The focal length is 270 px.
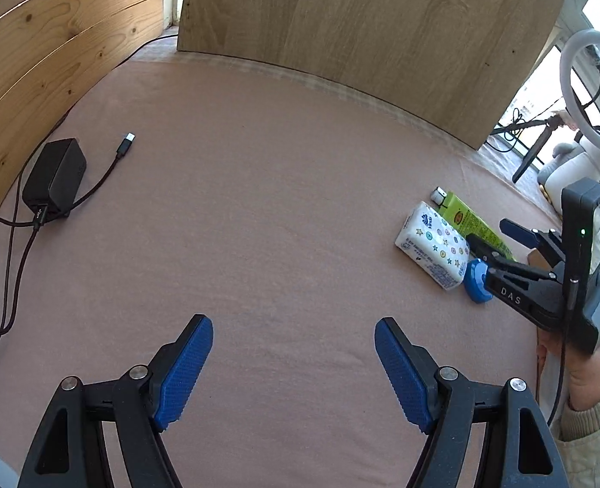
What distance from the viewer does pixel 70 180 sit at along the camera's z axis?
0.163 metres

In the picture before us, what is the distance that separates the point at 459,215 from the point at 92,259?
36.2cm

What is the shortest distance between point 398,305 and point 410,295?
1.7 centimetres

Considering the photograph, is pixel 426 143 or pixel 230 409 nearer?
pixel 230 409

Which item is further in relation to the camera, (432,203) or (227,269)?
(432,203)

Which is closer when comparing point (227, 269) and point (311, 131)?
point (227, 269)

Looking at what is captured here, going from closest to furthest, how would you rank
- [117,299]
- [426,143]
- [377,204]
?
[117,299] → [377,204] → [426,143]

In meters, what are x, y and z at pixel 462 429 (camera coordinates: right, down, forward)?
(0.042, 0.047, 0.046)

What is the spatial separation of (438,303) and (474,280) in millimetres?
55

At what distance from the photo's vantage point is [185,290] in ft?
0.570

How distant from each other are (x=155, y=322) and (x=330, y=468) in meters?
0.166

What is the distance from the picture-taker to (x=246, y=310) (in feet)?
0.589

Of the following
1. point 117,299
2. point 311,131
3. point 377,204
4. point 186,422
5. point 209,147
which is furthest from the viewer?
point 311,131

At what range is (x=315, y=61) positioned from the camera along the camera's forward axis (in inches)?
12.71

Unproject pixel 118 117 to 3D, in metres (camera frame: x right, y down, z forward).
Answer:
(-0.206, -0.145, 0.223)

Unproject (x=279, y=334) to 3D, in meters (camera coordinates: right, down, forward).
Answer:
(-0.014, 0.064, 0.178)

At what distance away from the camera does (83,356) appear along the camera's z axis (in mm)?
130

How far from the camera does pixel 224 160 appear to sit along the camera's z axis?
23.0 cm

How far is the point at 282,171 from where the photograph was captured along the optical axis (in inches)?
9.47

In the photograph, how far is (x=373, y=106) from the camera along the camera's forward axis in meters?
0.341

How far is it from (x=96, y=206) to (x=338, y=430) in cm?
26.6

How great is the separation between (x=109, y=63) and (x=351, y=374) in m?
0.489

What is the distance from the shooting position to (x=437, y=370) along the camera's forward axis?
0.071 metres
